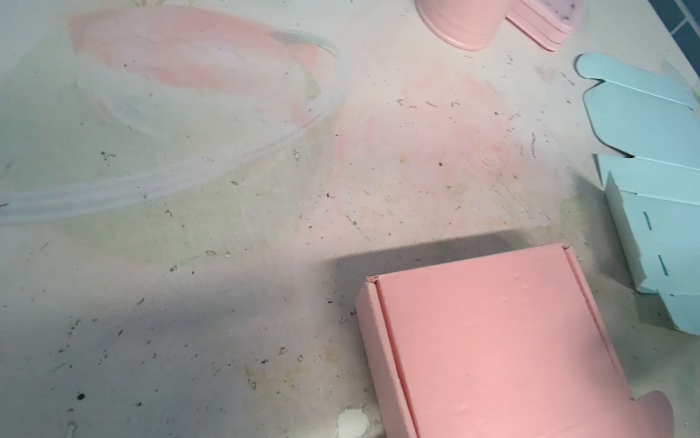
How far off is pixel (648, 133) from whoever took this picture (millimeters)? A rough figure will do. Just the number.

380

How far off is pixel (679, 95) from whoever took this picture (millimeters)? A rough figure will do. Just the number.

440

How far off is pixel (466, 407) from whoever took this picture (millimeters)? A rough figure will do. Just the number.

163

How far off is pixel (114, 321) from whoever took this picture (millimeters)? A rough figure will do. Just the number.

192

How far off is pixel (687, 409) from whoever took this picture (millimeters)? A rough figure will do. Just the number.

238

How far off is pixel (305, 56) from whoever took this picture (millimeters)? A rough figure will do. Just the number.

310

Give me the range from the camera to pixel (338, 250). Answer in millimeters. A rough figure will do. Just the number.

237

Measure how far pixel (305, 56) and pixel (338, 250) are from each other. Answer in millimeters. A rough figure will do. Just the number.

165

